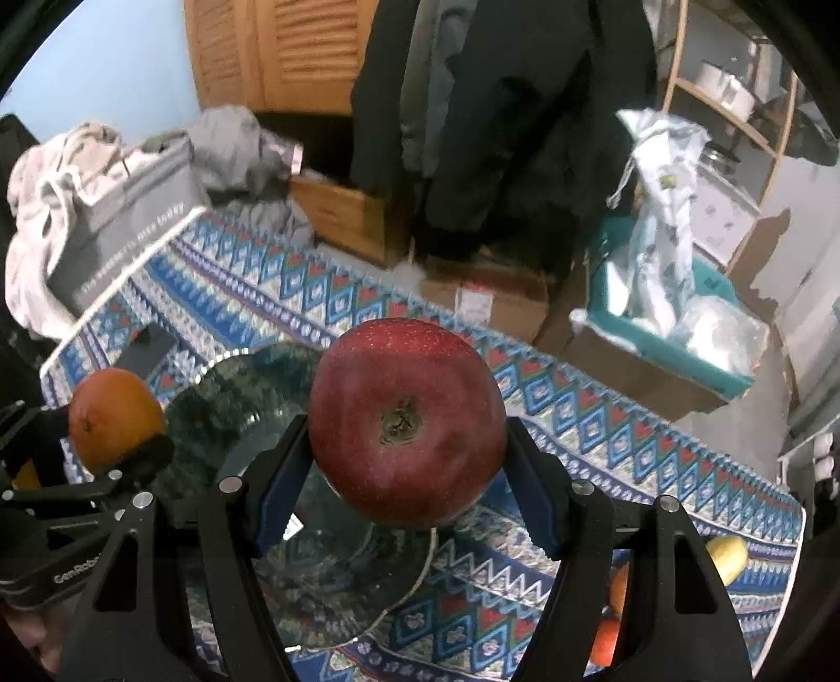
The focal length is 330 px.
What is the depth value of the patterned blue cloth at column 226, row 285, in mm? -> Estimated at 360 mm.
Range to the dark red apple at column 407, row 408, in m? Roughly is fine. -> Around 0.09 m.
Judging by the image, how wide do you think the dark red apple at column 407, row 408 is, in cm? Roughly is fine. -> Looks like 6 cm.
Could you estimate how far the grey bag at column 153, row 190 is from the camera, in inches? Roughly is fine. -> Roughly 14 in from the viewpoint.
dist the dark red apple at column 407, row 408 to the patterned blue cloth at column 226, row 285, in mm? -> Straight line: 366 mm.
